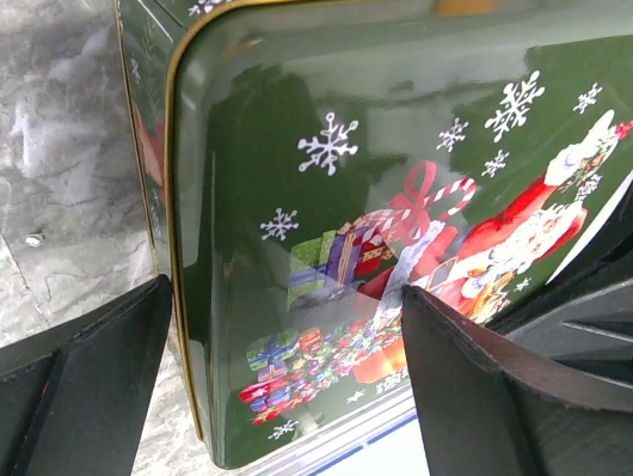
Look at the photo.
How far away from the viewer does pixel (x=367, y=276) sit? About 133 mm.
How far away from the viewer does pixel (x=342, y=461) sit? About 428 mm.
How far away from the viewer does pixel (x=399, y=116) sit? About 97 mm.
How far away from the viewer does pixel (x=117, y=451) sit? About 108 mm.
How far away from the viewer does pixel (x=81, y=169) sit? About 137 mm.
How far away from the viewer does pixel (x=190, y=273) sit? About 108 mm.
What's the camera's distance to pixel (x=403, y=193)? Depth: 115 mm.
